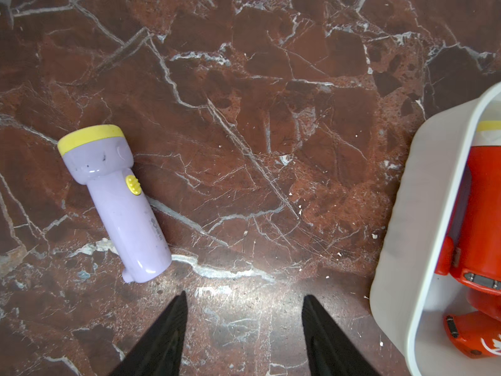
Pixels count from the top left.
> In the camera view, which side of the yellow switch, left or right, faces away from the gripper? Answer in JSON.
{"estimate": "left"}
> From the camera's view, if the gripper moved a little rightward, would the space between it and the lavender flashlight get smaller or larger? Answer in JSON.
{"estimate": "larger"}
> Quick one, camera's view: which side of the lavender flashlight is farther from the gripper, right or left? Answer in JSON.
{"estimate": "left"}
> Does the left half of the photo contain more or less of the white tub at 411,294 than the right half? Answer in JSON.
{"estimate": "less"}
